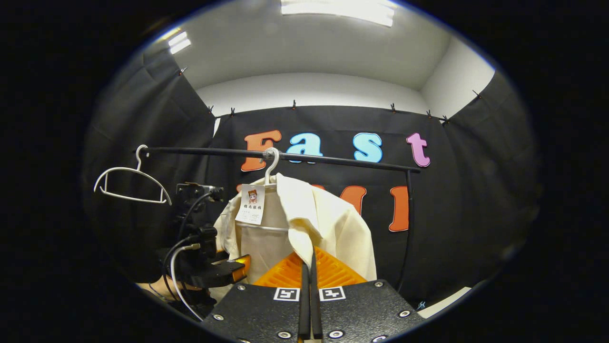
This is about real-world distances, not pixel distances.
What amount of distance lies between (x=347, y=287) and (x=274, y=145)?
1.091 metres

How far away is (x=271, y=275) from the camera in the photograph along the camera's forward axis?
8.7 centimetres

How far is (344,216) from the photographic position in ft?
0.706

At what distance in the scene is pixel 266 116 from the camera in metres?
1.185

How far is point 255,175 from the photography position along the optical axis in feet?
3.388

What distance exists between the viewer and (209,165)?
43.14 inches

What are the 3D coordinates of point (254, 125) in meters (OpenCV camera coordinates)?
(-0.432, -0.476, 1.167)

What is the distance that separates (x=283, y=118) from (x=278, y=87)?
32.53 inches

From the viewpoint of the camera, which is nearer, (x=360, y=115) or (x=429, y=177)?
(x=429, y=177)

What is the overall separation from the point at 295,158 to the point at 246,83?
2.085m

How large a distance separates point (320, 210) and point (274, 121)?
111.6 cm

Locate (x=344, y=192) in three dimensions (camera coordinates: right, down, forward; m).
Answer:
(0.231, 0.119, 0.887)

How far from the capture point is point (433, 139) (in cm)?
91.9

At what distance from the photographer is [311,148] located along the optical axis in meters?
1.036

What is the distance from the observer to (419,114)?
1039 mm

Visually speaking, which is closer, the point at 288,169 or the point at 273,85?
the point at 288,169

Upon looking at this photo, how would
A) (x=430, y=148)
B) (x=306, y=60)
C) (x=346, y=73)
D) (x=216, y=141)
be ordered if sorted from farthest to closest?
(x=346, y=73) > (x=306, y=60) > (x=216, y=141) > (x=430, y=148)

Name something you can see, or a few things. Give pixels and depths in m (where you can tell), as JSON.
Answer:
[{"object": "shirt", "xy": [333, 219], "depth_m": 0.211}, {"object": "rail", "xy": [333, 161], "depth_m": 0.385}, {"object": "empty white hanger", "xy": [128, 186]}]
